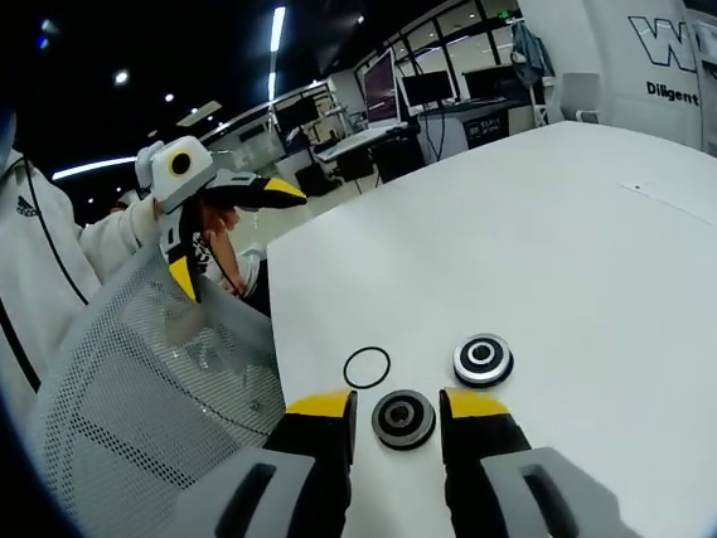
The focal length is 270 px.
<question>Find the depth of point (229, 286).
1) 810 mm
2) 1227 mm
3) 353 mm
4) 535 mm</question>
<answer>1</answer>
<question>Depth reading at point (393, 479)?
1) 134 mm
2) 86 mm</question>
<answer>1</answer>
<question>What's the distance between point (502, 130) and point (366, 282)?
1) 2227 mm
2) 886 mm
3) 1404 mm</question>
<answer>1</answer>
